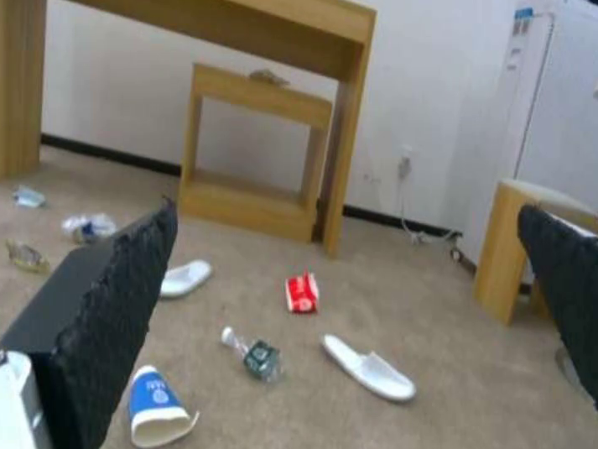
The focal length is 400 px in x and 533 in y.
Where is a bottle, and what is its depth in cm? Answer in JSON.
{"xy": [254, 352], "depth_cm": 96.2}
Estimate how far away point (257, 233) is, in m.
1.758
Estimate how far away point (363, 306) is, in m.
1.421
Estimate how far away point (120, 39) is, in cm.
204.9
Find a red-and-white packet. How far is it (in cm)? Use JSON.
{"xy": [302, 291], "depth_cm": 130.9}
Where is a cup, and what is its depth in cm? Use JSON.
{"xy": [155, 410], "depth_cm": 71.6}
